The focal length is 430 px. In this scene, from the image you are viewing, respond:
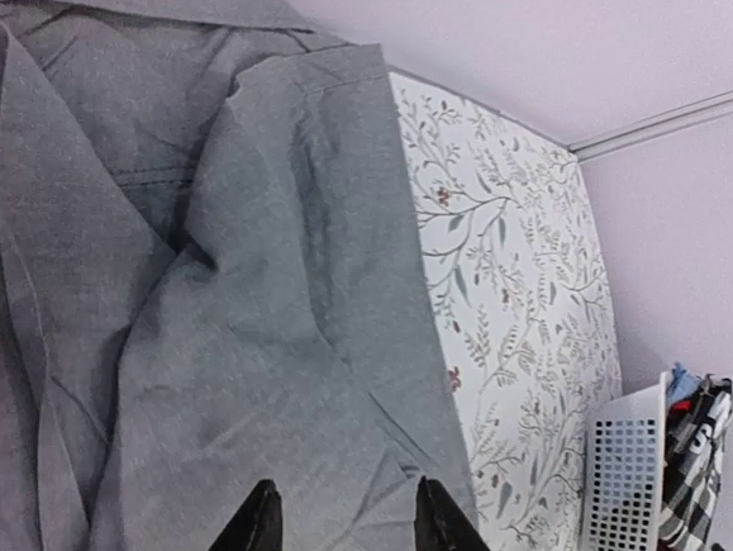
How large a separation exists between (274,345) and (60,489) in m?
0.100

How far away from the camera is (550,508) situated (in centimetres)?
36.8

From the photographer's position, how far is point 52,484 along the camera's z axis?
0.334 feet

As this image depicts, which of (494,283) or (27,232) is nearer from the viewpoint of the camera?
(27,232)

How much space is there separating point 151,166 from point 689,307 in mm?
768

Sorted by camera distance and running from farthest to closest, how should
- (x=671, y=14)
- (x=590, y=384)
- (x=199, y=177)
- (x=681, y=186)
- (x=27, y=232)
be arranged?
(x=681, y=186) → (x=590, y=384) → (x=671, y=14) → (x=199, y=177) → (x=27, y=232)

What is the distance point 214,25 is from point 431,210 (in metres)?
0.186

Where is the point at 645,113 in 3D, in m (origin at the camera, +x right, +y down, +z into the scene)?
(0.441, -0.255, 0.553)

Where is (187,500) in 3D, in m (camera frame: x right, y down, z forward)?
(-0.063, 0.080, 0.130)

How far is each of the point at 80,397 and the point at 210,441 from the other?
0.049 metres

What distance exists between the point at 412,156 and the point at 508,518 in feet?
0.980

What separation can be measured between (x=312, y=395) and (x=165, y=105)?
138 mm

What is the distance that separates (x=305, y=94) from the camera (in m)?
0.211

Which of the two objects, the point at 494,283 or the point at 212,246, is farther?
the point at 494,283

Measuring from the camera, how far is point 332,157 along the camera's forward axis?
0.213 m

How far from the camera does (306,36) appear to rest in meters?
0.214

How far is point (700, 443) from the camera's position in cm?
36.9

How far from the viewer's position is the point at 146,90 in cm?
15.4

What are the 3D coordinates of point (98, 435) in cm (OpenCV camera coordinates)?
(-8.7, 5.2, 11.5)

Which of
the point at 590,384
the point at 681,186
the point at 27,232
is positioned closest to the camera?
the point at 27,232

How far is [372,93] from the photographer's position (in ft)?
0.744

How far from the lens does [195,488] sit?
0.133 meters

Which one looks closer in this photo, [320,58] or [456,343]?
[320,58]
